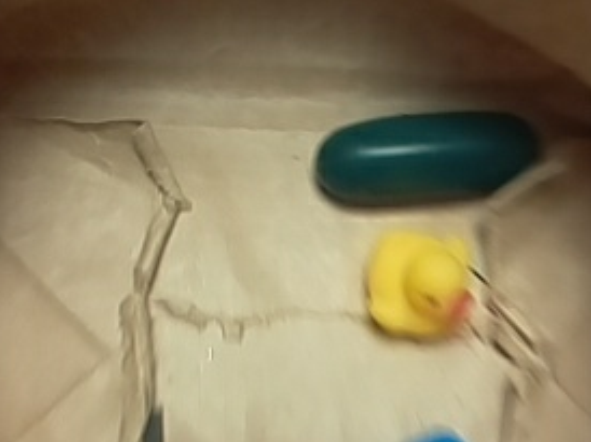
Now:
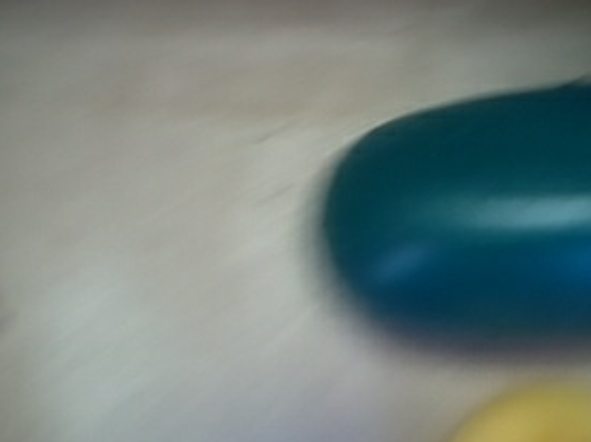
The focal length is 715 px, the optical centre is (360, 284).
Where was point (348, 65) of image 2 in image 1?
[320, 109]
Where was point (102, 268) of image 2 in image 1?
[229, 183]
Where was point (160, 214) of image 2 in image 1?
[251, 163]
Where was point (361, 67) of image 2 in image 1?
[325, 110]
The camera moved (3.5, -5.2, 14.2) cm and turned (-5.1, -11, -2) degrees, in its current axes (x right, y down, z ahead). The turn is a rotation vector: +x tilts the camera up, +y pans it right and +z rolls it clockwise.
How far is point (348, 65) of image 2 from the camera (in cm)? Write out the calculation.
Match in image 1: (320, 109)
Lens distortion: small
Corrected for the turn = (320, 109) rotated by (5.1, 11, 2) degrees = (466, 39)
Parallax in x = 466 - 348 = 118 px
Pixels from centre = 466 - 360 = 106 px
Depth = (focal length · move right - pixels from centre · move ahead) / parallax = (715 · 3.5 - 106 · 14.2) / 118 = (2502.5 - 1505.2) / 118 = 997.3 / 118 = 8.5 cm
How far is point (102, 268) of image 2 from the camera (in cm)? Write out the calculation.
Match in image 1: (229, 183)
Lens distortion: small
Corrected for the turn = (229, 183) rotated by (5.1, 11, 2) degrees = (371, 117)
Parallax in x = 371 - 102 = 269 px
Pixels from centre = 371 - 360 = 11 px
Depth = (focal length · move right - pixels from centre · move ahead) / parallax = (715 · 3.5 - 11 · 14.2) / 269 = (2502.5 - 156.2) / 269 = 2346.3 / 269 = 8.7 cm
